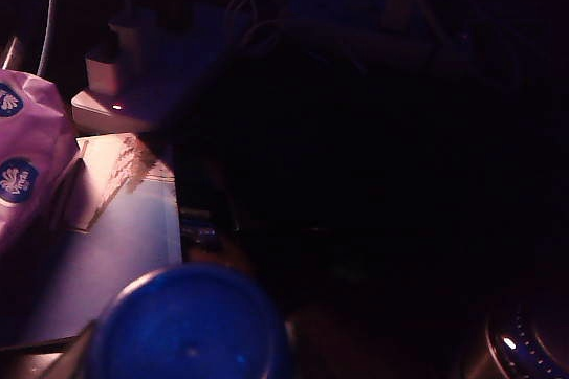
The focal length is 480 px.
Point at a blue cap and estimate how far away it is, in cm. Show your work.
Pixel: (193, 328)
Edge pixels: (96, 329), (284, 329)
Size in pixels = 284 - 96 = 188 px
Real size ≈ 3.7 cm
Depth = focal length * real size / size in pixels = 480 * 3.7 / 188 = 9.4 cm
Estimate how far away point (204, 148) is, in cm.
37.2
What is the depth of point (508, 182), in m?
0.372
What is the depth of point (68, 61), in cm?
46.5
